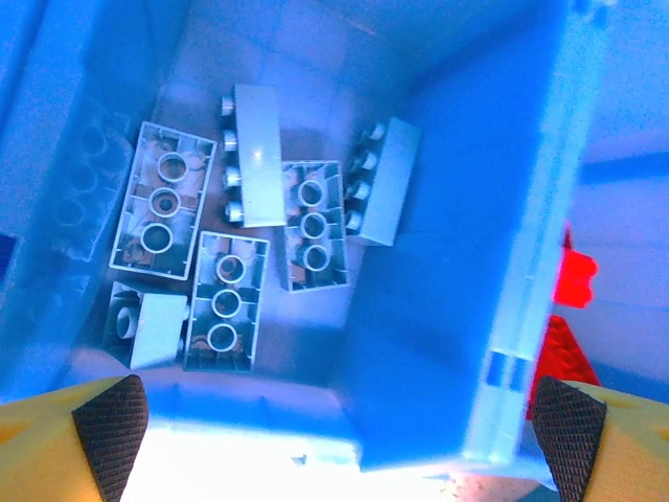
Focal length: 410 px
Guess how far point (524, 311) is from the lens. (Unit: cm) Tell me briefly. Approximately 14.1 cm.
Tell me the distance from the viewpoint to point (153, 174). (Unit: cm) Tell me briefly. About 17.5 cm from the camera.
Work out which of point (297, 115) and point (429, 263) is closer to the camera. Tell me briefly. The closer one is point (429, 263).
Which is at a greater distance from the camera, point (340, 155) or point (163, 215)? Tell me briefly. I'd go with point (340, 155).
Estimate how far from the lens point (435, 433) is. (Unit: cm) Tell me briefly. About 14.9 cm from the camera.
